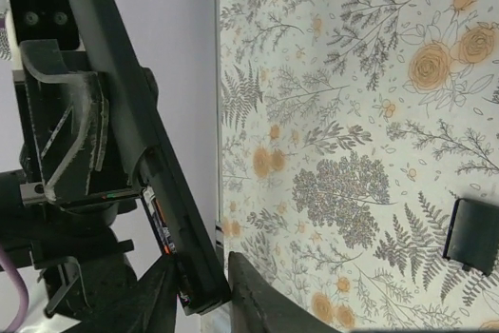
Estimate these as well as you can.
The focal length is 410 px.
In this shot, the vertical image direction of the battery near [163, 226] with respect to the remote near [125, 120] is down.
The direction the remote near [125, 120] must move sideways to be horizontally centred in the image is right.
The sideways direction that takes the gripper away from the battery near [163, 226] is right.
